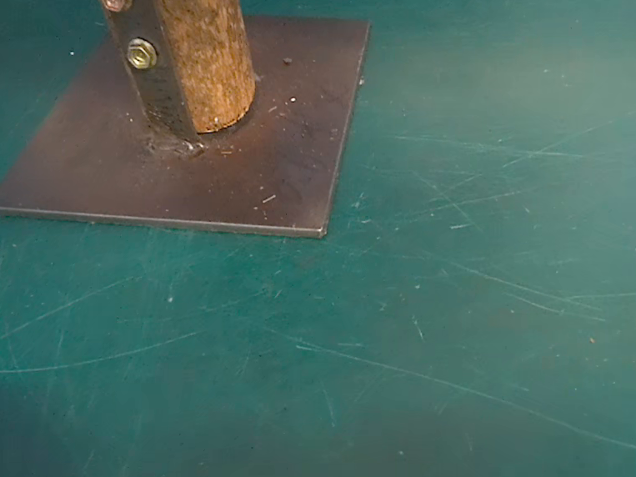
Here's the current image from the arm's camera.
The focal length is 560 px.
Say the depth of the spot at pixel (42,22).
Approximately 0.339 meters.
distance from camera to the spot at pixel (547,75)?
About 0.260 meters from the camera.
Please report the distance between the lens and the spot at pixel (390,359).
Close to 0.186 meters.
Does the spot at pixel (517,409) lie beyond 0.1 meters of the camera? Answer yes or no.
yes
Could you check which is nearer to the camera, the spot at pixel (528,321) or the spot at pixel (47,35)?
Pretty sure it's the spot at pixel (528,321).
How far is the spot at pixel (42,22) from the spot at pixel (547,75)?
0.277 meters
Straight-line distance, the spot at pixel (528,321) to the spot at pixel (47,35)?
I get 0.290 meters.
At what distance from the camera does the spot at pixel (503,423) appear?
Approximately 0.167 meters.
